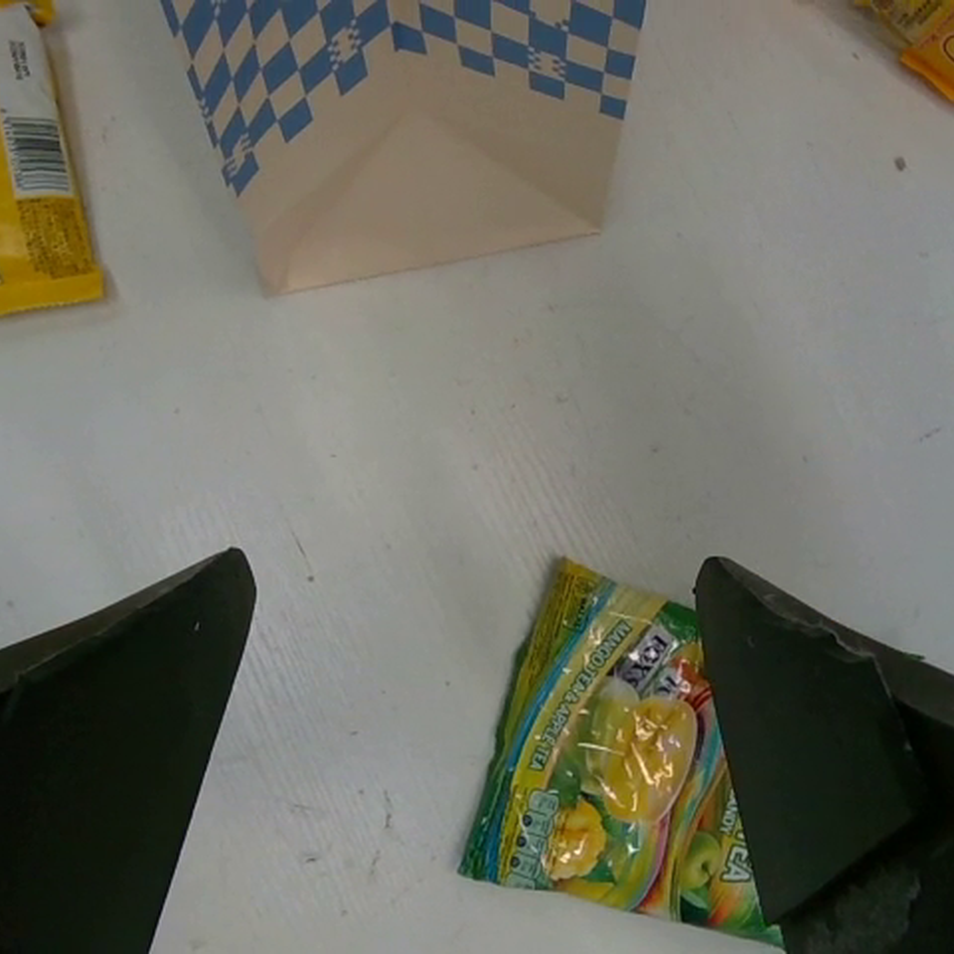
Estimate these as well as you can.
Check the distance from my fingertips to the yellow packet at column 8, row 217. Tell me briefly. roughly 0.280 metres
